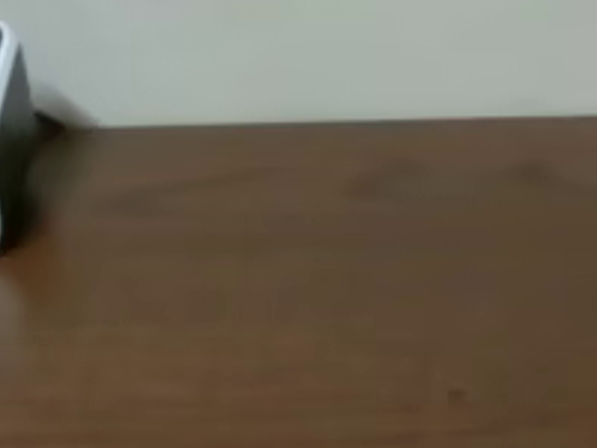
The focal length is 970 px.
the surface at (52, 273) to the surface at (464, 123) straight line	10.9 inches
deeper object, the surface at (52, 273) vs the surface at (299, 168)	The surface at (299, 168)
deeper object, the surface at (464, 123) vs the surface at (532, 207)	The surface at (464, 123)
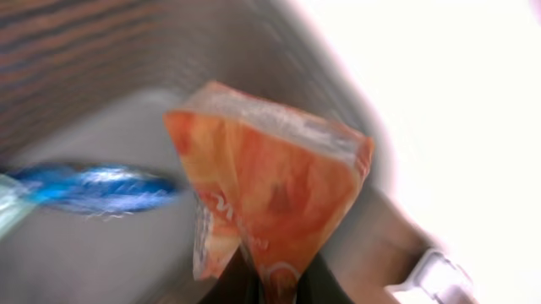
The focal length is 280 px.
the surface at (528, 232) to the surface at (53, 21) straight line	28.6 inches
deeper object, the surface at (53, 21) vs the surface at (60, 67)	The surface at (60, 67)
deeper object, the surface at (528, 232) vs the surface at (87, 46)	The surface at (528, 232)
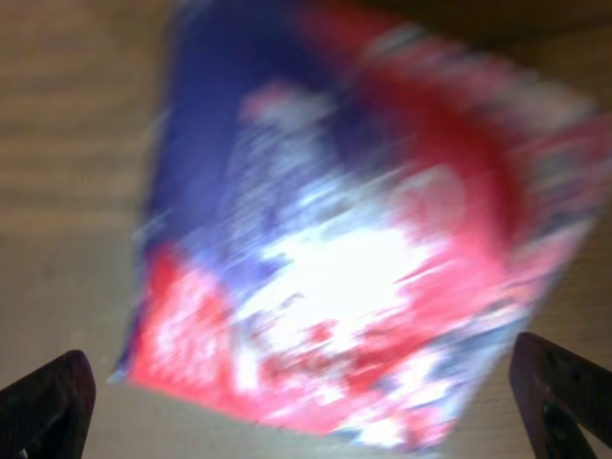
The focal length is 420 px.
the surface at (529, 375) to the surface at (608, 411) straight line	0.9 inches
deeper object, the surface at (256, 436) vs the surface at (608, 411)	The surface at (256, 436)
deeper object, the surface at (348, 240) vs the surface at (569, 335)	The surface at (569, 335)
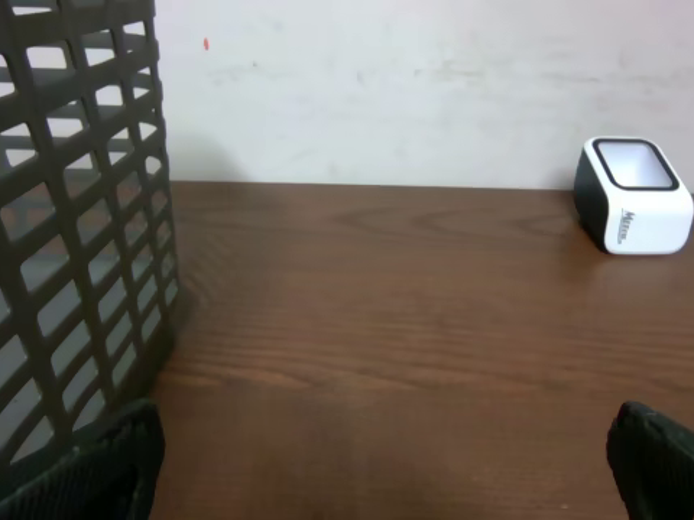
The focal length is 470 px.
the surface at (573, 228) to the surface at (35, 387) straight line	19.4 inches
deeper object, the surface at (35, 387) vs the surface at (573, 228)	The surface at (573, 228)
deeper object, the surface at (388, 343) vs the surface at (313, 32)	The surface at (313, 32)
